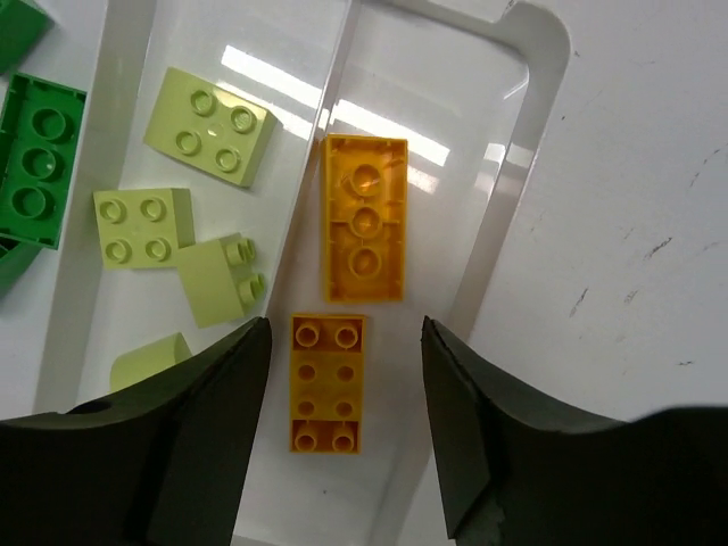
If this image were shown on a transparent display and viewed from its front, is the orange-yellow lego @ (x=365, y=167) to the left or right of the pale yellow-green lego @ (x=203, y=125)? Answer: right
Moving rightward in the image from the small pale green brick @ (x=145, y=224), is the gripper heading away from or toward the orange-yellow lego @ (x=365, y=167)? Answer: toward
